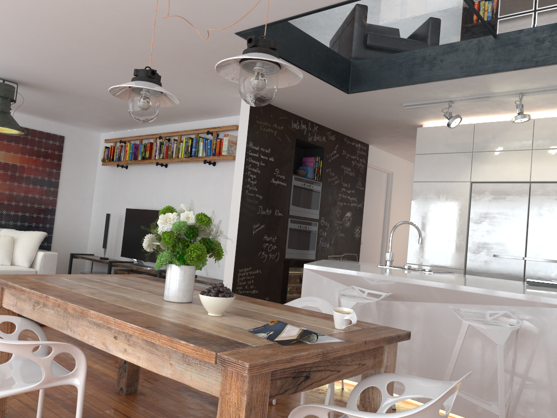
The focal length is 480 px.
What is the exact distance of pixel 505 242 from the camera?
4732 millimetres

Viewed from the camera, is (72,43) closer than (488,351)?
No

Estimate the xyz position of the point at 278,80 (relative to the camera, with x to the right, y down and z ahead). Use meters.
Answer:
(0.00, -0.57, 2.16)

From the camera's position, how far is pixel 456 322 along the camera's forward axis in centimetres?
312

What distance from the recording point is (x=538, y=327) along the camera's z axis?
278 cm

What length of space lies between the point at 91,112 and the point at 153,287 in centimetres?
470

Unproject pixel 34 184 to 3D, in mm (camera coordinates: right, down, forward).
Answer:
(-3677, -373, 7271)

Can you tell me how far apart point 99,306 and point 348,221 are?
499 centimetres

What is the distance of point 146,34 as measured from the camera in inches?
145

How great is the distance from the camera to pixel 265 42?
6.53 ft

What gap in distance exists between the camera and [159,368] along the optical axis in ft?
5.15

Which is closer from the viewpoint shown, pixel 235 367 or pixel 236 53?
pixel 235 367

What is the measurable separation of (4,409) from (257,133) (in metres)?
3.45

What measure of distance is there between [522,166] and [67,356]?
4400 millimetres

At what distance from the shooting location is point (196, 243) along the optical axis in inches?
90.5

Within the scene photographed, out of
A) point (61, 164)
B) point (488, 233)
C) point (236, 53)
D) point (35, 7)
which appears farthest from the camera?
point (61, 164)

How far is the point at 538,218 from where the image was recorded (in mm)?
4564

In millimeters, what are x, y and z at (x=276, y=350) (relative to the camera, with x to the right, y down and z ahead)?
(-6, 419, 1425)

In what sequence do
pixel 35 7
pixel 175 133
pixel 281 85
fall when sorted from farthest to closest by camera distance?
1. pixel 175 133
2. pixel 35 7
3. pixel 281 85

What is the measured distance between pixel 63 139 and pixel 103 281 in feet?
18.6

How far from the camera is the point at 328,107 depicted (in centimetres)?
521

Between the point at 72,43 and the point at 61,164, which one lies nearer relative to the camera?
the point at 72,43

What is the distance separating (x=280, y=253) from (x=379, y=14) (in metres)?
2.82
